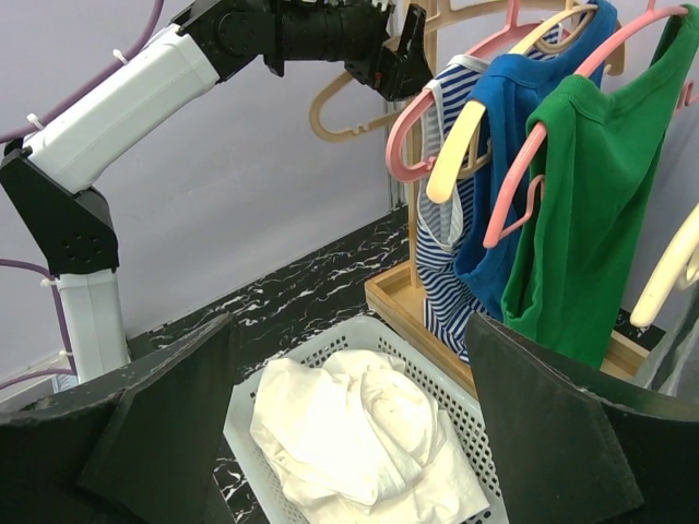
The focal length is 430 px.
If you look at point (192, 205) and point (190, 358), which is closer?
point (190, 358)

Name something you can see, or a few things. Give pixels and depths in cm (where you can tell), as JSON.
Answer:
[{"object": "crumpled white garment", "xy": [350, 438], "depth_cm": 49.0}, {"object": "bare wooden hanger", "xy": [316, 115]}, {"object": "white mesh basket", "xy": [235, 419]}]

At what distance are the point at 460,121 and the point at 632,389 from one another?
315 millimetres

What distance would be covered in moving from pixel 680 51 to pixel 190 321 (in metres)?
0.840

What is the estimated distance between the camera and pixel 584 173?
1.172ft

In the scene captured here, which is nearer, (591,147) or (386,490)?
(591,147)

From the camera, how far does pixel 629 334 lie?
0.703 m

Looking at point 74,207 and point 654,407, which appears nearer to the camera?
point 654,407

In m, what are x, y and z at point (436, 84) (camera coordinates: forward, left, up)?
(0.391, -0.076, 0.167)

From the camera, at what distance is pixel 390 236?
100.1 cm

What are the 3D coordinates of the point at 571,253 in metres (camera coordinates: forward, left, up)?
(0.450, -0.231, 0.014)

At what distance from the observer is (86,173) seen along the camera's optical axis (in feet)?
1.287

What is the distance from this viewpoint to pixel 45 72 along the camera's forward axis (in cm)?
62.4

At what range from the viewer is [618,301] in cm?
52.1

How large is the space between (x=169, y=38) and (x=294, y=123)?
523mm

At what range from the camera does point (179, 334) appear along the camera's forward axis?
32.65 inches

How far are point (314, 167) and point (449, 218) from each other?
565 mm

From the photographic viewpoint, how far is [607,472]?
65 millimetres
